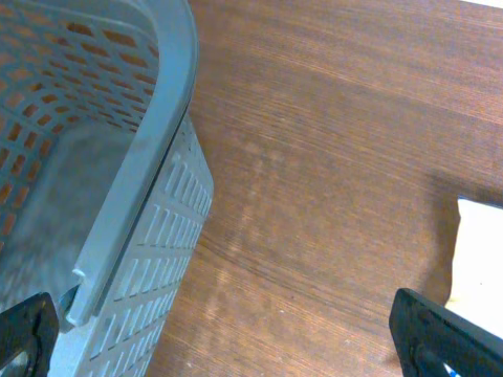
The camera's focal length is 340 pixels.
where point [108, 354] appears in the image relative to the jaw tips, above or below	below
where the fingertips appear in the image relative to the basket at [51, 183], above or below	below
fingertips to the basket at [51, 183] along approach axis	32.7cm
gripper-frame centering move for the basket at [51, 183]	22.7cm to the left, 11.5cm down
